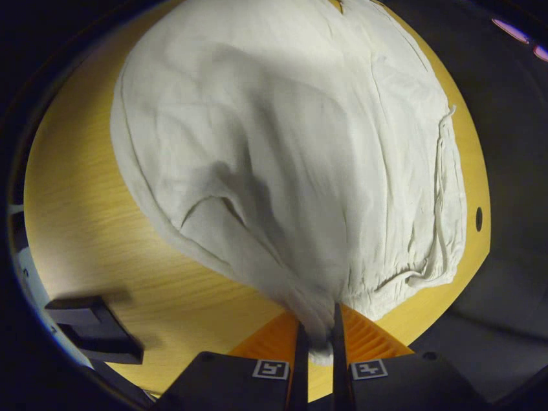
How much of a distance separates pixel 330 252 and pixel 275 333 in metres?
0.07

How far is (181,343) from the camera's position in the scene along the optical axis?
0.10m

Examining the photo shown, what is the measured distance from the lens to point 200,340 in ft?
0.36

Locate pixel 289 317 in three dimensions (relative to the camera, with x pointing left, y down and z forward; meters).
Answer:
(-0.006, 0.079, 0.112)

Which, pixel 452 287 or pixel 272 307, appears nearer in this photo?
pixel 272 307

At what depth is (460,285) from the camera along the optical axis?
0.25m

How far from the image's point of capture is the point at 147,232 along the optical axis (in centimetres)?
10.7

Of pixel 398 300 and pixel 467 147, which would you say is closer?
pixel 398 300

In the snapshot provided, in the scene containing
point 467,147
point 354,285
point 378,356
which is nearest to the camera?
point 378,356

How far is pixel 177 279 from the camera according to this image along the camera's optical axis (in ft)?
0.36

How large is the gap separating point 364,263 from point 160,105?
20.0 cm

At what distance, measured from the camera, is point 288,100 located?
0.13m

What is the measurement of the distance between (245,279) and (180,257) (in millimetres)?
43

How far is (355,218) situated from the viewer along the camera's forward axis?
147 mm

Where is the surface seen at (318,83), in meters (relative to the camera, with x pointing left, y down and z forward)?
(-0.030, -0.115, 0.141)

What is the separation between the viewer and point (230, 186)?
0.12 meters

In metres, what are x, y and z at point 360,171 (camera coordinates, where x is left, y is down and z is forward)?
(-0.066, -0.031, 0.149)

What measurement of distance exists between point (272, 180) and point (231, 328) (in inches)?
4.55

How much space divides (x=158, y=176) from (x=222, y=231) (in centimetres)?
5.5

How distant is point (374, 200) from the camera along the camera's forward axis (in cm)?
15.2

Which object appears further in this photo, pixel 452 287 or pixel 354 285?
pixel 452 287

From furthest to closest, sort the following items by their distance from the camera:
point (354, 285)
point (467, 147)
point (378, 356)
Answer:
point (467, 147), point (354, 285), point (378, 356)

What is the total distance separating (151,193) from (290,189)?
8.8cm
